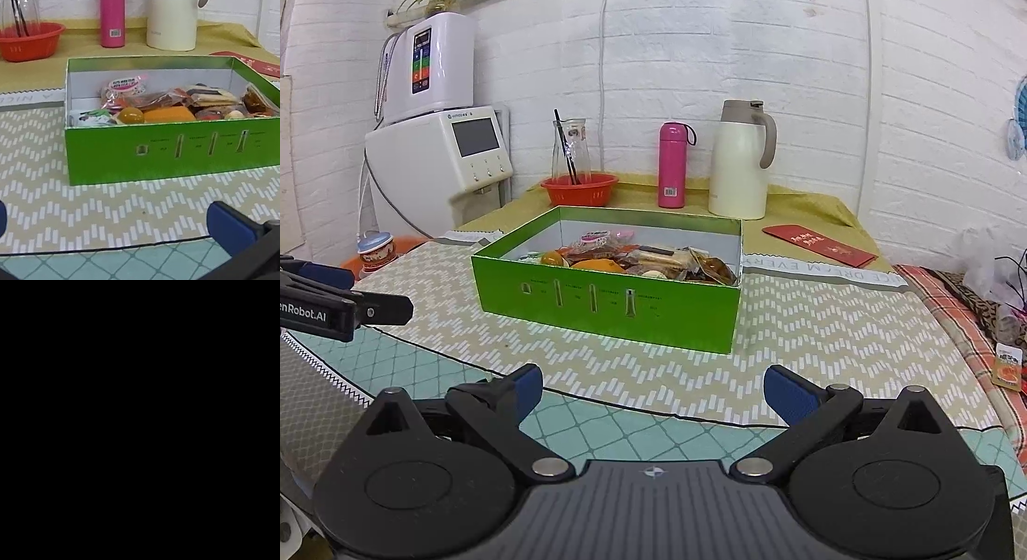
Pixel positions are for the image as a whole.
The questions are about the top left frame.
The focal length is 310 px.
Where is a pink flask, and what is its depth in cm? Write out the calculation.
Location: (114, 8)
Edge pixels: (99, 8), (125, 9)
Size in the image = √((125 − 99)² + (9 − 8)²) = 26 px
Real size ≈ 6.4 cm
Distance from the camera = focal length × real size / size in the image = 310 × 6.4 / 26 = 76.3 cm
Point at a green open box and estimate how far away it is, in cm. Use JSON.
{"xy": [183, 151], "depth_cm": 30.5}
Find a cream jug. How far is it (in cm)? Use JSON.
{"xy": [177, 0], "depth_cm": 69.0}
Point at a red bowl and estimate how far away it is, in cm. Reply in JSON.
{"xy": [28, 42], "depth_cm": 63.3}
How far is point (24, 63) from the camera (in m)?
0.658
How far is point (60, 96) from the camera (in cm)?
50.2
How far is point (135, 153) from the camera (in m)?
0.299
